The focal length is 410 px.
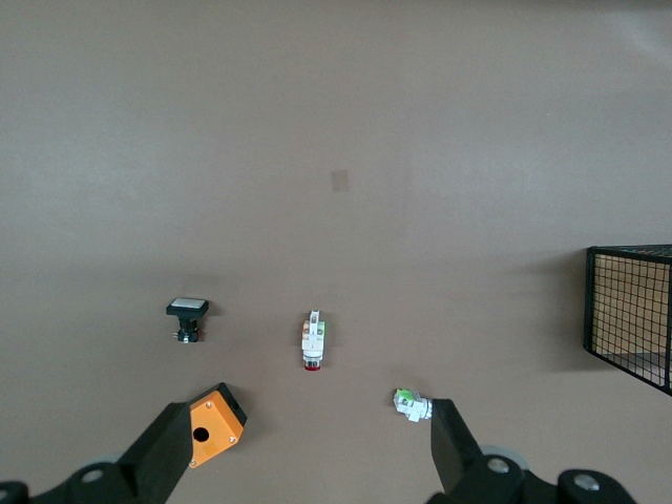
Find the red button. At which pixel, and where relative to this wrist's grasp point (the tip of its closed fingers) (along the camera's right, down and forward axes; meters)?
(313, 341), offset (-0.026, 0.056, 0.401)

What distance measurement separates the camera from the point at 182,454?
142 mm

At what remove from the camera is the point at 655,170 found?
583mm

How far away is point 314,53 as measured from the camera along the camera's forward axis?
0.56 m

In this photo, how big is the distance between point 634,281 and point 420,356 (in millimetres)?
296

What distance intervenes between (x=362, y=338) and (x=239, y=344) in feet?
0.60

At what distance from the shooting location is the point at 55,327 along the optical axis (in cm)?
59.4

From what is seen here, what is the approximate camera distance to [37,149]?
0.57 m

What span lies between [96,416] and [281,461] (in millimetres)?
289

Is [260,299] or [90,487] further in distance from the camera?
[260,299]

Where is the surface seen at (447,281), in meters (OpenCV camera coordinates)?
(0.159, 0.037, 0.595)

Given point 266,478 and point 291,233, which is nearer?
point 291,233

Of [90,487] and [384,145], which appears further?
[384,145]

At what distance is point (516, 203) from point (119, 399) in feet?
2.15

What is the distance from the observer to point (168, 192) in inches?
22.67

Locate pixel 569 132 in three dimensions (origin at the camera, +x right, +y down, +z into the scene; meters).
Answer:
(0.328, -0.176, 0.575)

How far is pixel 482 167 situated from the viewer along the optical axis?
57.8cm

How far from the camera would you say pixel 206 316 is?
59.6 centimetres
